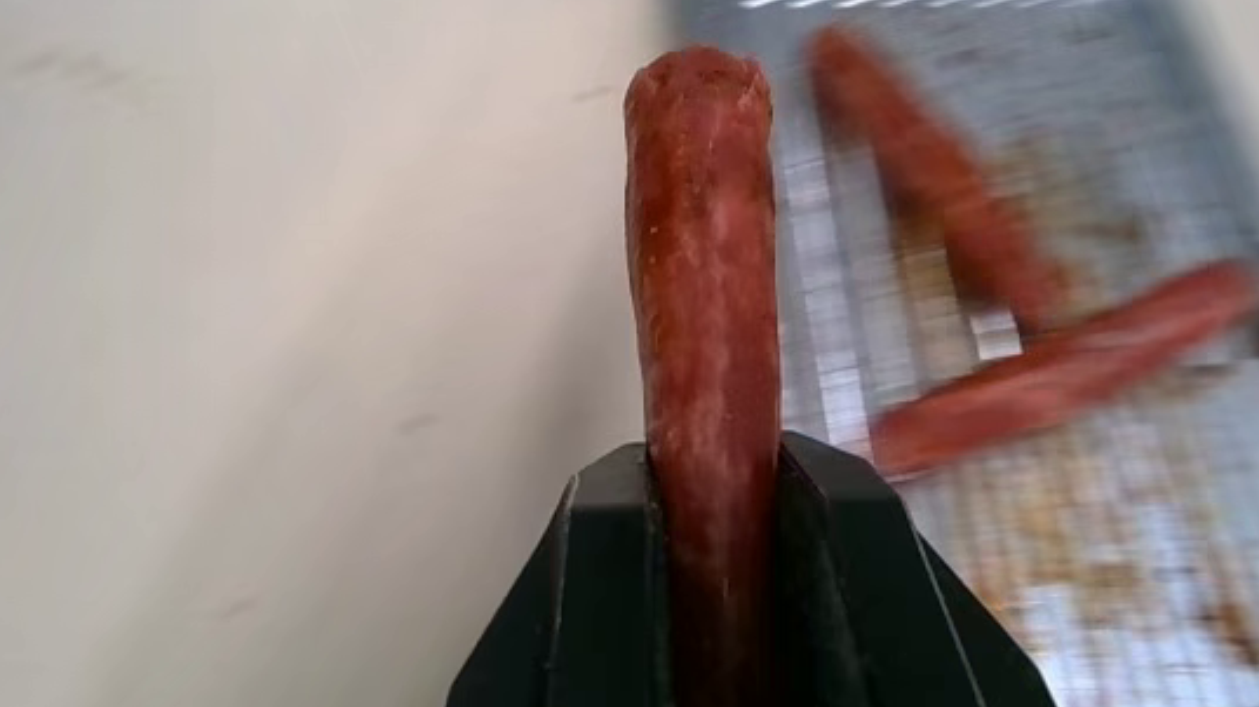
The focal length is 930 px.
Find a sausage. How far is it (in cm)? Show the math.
Pixel: (1074, 367)
Edge pixels: (1048, 336), (1084, 410)
Size in pixels = sqrt((1084 - 1048)^2 + (410 - 336)^2) = 82 px
Physical size ≈ 1.8 cm
Depth = focal length * physical size / size in pixels = 930 * 1.8 / 82 = 20.4 cm
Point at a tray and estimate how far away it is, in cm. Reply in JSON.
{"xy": [1201, 555], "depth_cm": 20.0}
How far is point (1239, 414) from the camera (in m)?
0.21
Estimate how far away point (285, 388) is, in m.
0.21
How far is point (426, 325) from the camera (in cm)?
22.2
